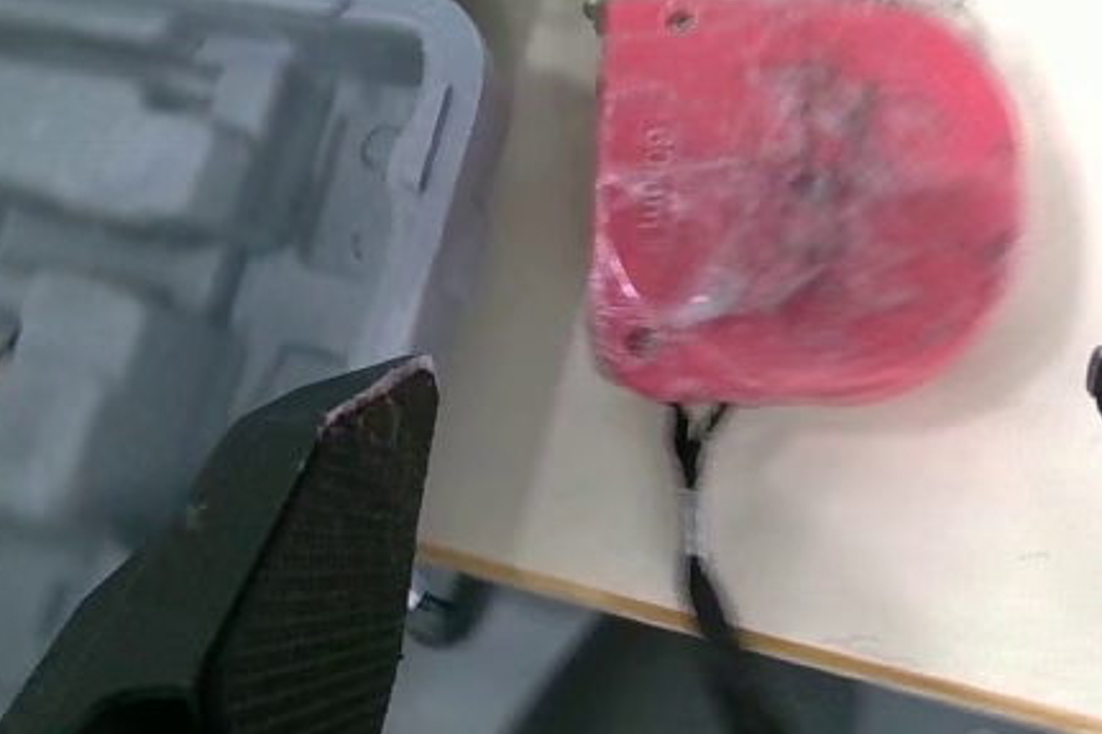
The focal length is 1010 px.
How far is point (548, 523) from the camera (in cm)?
16.9
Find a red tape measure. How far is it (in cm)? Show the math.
Position in the image: (804, 190)
Edge pixels: (593, 205), (1020, 185)
Span in the image = √((1020 - 593)² + (205 - 185)²) = 427 px
Physical span ≈ 6.3 cm
Distance = focal length · physical span / span in the image = 1010 · 6.3 / 427 = 14.9 cm
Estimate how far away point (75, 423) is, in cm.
14.9
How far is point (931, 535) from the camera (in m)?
0.157
